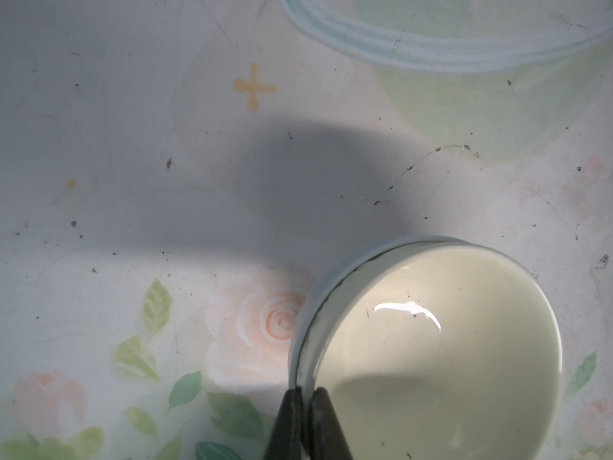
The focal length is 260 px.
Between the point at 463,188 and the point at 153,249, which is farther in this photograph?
the point at 463,188

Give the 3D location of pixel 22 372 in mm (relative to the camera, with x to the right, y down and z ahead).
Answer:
(-166, 78, 145)

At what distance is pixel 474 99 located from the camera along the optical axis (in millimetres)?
174

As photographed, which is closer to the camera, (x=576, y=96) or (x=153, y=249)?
(x=153, y=249)

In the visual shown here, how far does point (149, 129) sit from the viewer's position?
14.6 centimetres

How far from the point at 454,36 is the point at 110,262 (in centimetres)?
24.4

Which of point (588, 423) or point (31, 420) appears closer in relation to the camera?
point (31, 420)

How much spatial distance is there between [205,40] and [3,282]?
167 mm

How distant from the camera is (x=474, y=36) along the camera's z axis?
170 mm

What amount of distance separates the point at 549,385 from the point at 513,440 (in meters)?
0.029

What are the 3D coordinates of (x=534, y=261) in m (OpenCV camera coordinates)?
(0.170, 0.022, 0.191)

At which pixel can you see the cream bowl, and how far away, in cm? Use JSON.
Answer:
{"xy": [444, 358], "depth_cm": 13.4}

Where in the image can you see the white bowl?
[332, 276]

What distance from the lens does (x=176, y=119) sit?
148 millimetres

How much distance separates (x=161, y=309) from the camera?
154mm

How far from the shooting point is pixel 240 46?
0.150m

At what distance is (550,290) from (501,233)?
0.209 ft

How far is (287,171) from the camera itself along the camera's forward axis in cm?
15.9

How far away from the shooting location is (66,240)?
0.472 ft
